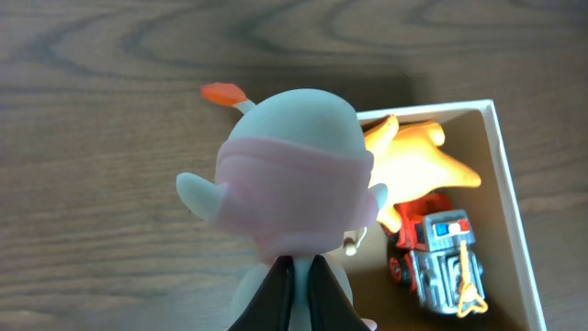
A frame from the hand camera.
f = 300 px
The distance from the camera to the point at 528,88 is 352 millimeters.
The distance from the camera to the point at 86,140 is 286 millimeters.
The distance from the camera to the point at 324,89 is 321 millimeters.
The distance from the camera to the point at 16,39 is 290 millimeters.
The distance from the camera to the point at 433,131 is 250 millimeters.
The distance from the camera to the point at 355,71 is 328 millimeters.
